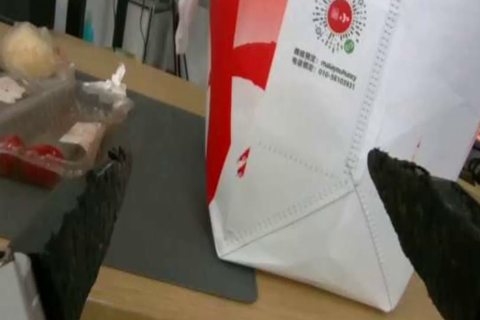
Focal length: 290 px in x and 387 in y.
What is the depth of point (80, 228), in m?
0.088
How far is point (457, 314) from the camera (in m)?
0.083
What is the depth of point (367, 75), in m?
0.248
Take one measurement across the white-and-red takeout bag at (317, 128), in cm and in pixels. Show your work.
Actual size ≈ 25.6 cm
Edge pixels: (206, 128), (477, 128)
Apparent size = 477 − 206 = 271 px
